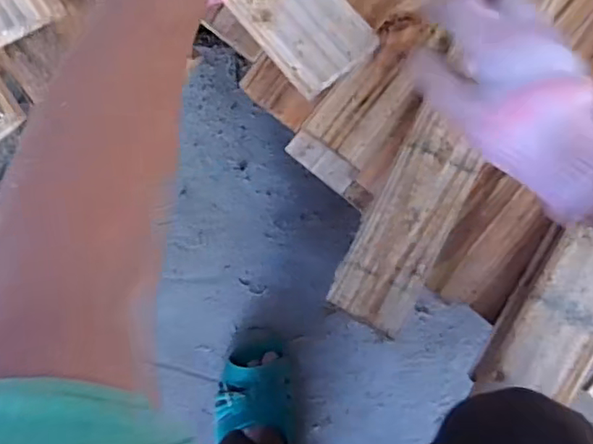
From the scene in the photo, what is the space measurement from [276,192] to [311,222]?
0.193 ft

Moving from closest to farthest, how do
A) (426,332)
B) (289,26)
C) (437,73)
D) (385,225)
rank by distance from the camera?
(437,73), (289,26), (385,225), (426,332)

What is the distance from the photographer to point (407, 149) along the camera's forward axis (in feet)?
1.721

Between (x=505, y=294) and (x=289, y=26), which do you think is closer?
(x=289, y=26)

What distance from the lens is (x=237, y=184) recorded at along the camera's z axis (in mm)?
733

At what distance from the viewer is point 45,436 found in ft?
0.537

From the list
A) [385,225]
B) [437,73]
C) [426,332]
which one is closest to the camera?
[437,73]

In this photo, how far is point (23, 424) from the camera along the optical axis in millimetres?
165

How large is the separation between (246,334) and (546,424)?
40.1 cm

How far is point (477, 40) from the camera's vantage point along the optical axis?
14.23 inches

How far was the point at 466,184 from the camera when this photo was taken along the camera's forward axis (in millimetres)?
523

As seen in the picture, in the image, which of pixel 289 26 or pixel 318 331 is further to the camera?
pixel 318 331

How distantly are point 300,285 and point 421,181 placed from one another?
0.252 metres

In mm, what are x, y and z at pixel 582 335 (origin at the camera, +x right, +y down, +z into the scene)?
(240, 95, 486)

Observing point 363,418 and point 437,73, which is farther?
point 363,418

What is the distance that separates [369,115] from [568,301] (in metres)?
0.239

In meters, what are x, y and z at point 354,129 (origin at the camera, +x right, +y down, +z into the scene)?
(0.055, -0.088, 0.546)

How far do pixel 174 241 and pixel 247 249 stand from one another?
94 millimetres

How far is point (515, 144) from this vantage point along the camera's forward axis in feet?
1.141

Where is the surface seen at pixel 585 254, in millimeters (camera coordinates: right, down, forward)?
(243, 27, 487)

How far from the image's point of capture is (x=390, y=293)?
0.519 m

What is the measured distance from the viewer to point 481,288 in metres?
0.530

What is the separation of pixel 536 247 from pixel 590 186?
20.7 centimetres
